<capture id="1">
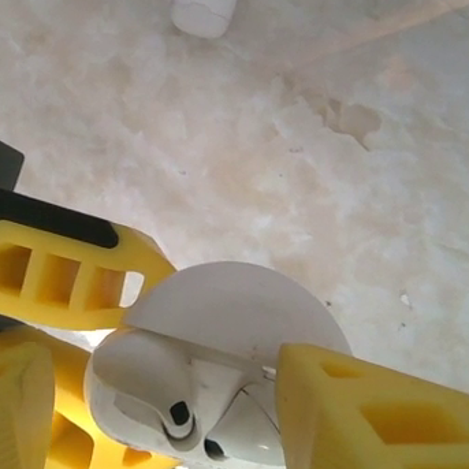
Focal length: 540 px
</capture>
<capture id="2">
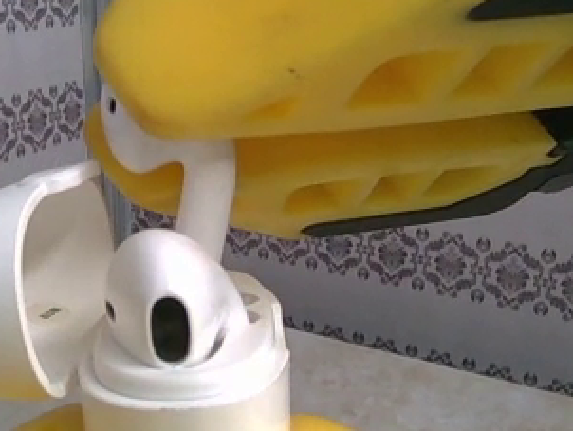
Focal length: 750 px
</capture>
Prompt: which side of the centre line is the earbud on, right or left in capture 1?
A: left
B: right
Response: A

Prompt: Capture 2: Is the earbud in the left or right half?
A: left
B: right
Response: A

